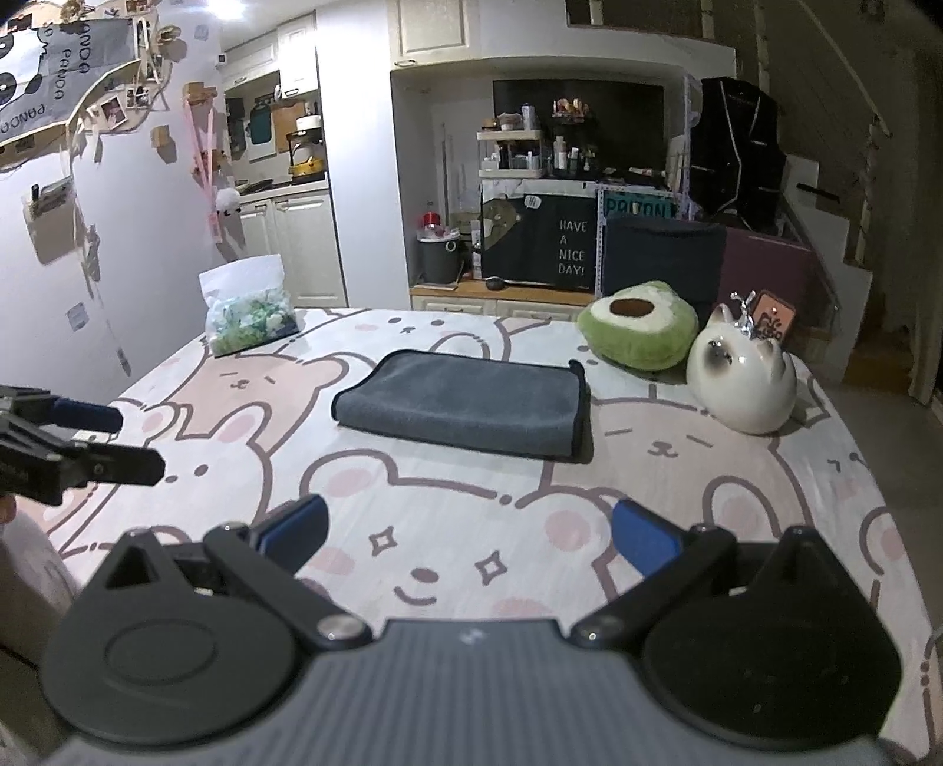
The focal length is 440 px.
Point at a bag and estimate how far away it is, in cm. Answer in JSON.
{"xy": [250, 312], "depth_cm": 72.8}
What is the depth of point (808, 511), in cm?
35.5
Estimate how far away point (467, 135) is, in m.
2.25
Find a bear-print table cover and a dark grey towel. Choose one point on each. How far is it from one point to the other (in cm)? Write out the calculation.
Bear-print table cover: pixel (434, 530), depth ≈ 39.2 cm
Dark grey towel: pixel (531, 410), depth ≈ 51.6 cm
Gap in the image plane ≈ 15.1 cm
Depth gap = 51.6 - 39.2 = 12.4 cm
Straight-line distance = √(gap in the image plane² + depth gap²) = √(15.1² + 12.4²) = 19.5 cm
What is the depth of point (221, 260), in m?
1.17
